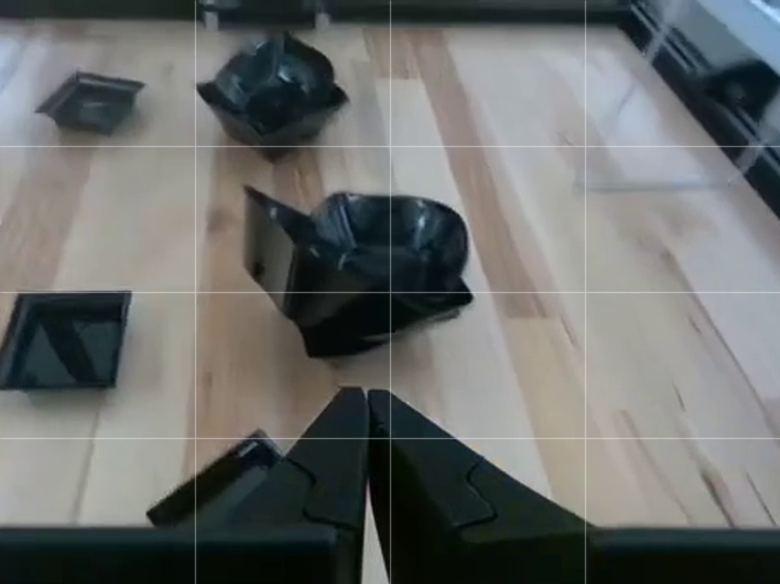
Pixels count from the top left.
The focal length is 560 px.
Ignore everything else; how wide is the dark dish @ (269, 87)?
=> 9.2 cm
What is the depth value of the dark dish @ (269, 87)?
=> 41.1 cm
